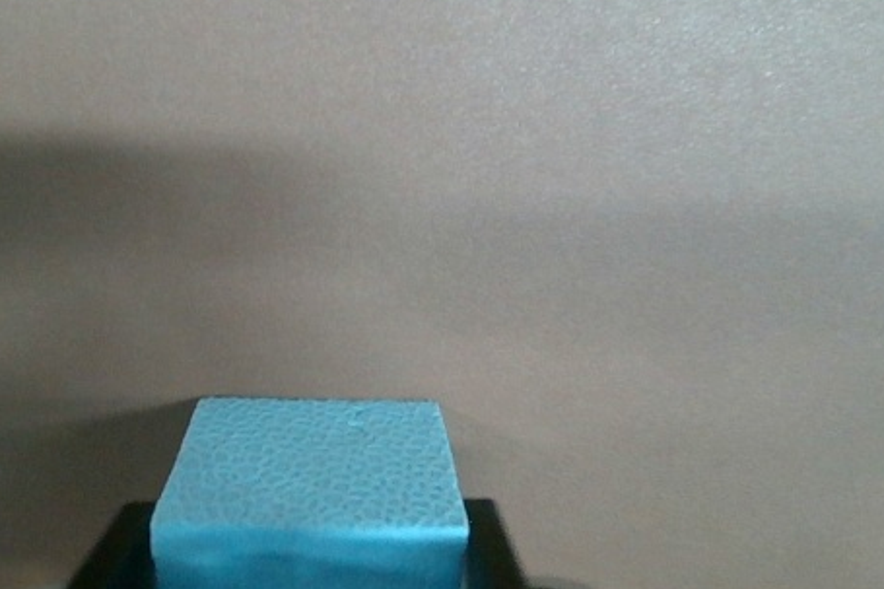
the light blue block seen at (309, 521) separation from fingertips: 3.3 centimeters
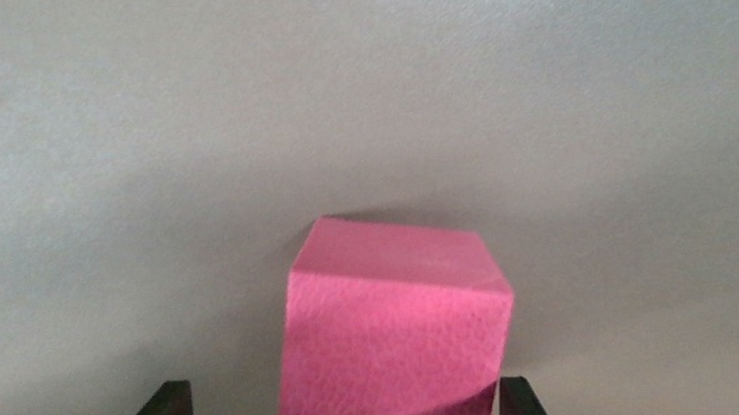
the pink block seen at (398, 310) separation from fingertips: 4.6 centimeters
